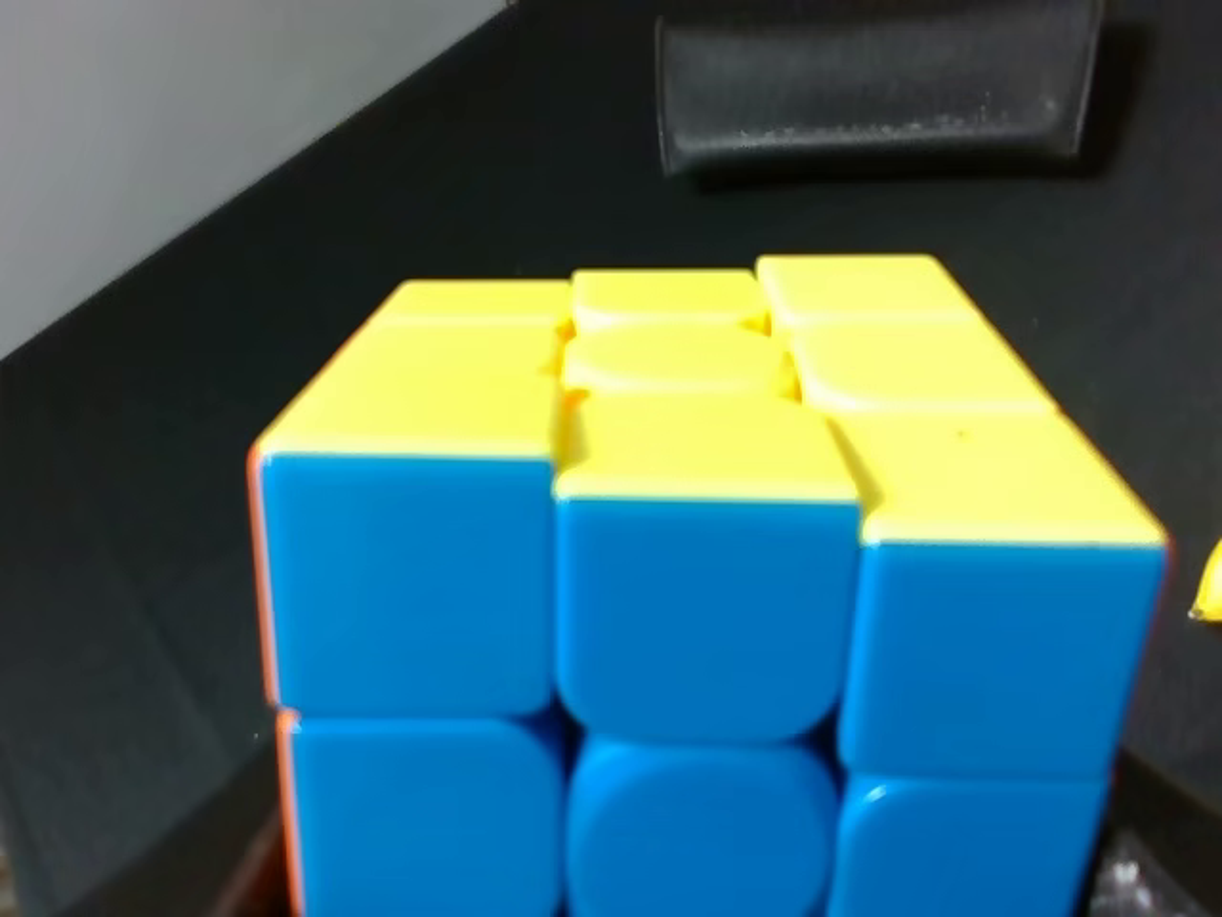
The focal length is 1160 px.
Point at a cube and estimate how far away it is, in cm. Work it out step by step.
Pixel: (707, 507)
Opposite edges: (558, 568), (854, 568)
Apparent size = 854 - 558 = 296 px
Physical size: about 1.8 cm
Depth = focal length * physical size / apparent size = 1160 * 1.8 / 296 = 7.1 cm
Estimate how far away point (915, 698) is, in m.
0.072
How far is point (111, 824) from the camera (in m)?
0.479
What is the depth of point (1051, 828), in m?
0.076
